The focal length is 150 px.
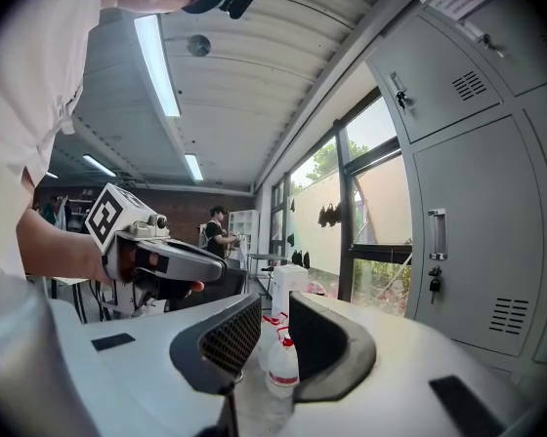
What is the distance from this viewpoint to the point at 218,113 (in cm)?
183.3

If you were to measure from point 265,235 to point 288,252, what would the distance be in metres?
1.219

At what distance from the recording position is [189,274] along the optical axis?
0.152 meters

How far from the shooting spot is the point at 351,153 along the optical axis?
1.468m

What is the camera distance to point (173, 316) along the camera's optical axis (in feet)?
0.186

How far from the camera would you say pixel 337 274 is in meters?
1.540

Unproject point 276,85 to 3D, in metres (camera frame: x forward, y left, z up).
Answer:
(1.409, -0.045, 1.582)

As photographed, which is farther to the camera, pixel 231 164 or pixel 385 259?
pixel 231 164

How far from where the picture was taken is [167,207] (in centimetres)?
401.5

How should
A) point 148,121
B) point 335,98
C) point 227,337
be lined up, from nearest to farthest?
point 227,337
point 335,98
point 148,121

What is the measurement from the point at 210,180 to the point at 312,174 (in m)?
3.260

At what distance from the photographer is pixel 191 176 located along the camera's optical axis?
3533 millimetres

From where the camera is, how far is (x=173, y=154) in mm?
2806

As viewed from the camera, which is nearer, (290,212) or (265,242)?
(290,212)

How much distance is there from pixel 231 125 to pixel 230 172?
181.3 centimetres

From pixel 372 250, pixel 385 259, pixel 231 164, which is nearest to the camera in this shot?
pixel 385 259

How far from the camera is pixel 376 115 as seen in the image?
1.099 metres

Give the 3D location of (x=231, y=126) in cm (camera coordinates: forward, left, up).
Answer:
(213.3, 68.6, 150.4)

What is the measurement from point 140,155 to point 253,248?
3.712 metres

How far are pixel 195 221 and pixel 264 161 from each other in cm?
274.3

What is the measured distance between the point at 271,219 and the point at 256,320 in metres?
3.867

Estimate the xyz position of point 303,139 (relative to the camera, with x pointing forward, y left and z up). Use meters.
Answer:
(2.021, -0.441, 1.162)

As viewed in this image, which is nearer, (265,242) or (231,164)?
(231,164)
